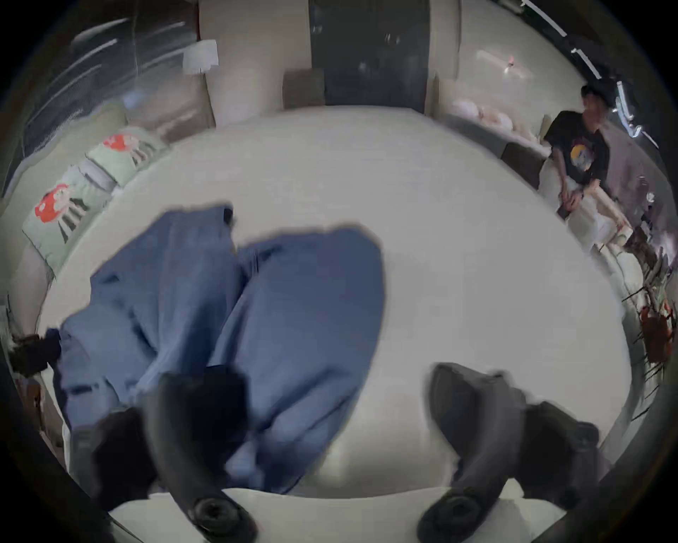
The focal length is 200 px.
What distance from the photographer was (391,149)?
13.54 inches

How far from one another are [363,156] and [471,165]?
0.241 metres

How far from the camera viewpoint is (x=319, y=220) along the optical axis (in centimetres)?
20.1

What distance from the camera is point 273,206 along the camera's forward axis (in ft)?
0.730

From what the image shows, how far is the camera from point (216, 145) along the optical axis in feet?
1.513

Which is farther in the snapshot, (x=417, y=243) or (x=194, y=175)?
(x=194, y=175)

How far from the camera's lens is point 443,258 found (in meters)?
0.172

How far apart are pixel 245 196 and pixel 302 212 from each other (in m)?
0.100

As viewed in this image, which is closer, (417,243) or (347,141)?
(417,243)

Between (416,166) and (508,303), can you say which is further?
(416,166)

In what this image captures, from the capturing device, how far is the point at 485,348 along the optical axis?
0.389 feet

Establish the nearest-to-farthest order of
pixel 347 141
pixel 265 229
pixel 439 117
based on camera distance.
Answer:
pixel 265 229 → pixel 347 141 → pixel 439 117

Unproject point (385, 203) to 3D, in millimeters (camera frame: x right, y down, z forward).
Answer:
(55, -81, 222)

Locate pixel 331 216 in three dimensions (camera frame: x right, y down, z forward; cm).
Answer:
(-0.8, -5.8, 20.5)

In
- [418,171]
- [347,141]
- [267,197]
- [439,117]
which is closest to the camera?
[267,197]

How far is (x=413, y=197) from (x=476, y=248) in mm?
100

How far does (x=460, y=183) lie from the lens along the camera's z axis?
26.7 cm

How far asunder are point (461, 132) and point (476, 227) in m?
2.240

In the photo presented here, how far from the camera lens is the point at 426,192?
0.795ft

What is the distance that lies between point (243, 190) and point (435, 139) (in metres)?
0.504

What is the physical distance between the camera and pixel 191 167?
1.192 ft

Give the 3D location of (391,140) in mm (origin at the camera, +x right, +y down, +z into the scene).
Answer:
(120, -300, 385)

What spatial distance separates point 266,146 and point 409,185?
0.336 metres
